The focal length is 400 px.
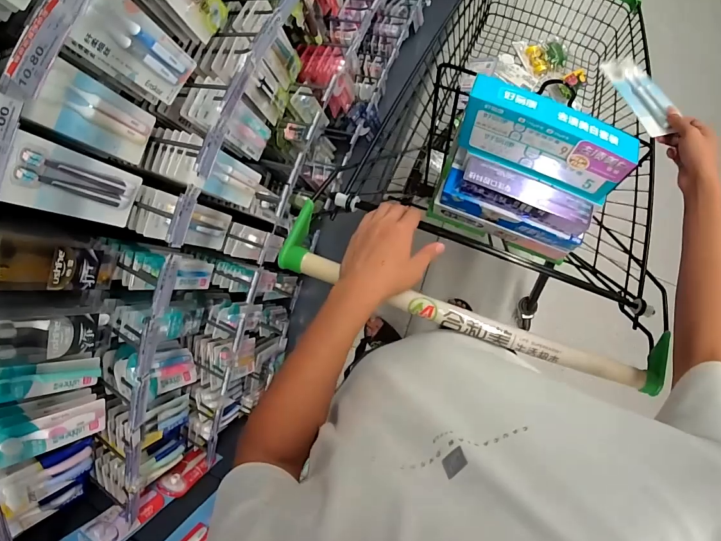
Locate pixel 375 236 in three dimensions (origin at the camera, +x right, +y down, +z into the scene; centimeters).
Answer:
(1.6, -3.8, 43.1)

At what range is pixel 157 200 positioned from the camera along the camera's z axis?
0.507 m

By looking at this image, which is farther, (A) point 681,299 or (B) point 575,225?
(B) point 575,225

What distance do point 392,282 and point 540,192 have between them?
0.835ft

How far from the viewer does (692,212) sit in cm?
33.9

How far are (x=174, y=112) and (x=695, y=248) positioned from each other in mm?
751

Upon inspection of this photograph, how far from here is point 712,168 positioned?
0.306 metres

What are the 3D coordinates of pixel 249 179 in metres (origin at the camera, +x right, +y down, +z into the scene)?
(-0.202, -0.161, 0.676)

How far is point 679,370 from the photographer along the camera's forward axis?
319 millimetres

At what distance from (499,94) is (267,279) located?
0.696m

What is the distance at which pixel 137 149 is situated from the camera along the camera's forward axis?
17.12 inches

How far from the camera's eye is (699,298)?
0.305 m

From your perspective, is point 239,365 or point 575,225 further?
point 239,365

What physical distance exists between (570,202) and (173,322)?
2.107 ft

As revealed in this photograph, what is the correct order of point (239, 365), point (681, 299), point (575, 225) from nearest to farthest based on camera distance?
1. point (681, 299)
2. point (575, 225)
3. point (239, 365)

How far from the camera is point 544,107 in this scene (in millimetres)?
396

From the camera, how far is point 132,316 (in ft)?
1.667

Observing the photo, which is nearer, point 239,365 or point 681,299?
point 681,299

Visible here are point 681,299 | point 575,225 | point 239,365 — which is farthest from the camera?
point 239,365

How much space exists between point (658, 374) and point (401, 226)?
0.391 metres

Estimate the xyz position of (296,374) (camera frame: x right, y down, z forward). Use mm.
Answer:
(-62, 98, 363)

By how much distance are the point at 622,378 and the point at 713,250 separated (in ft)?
0.636

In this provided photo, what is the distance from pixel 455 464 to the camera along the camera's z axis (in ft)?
0.762
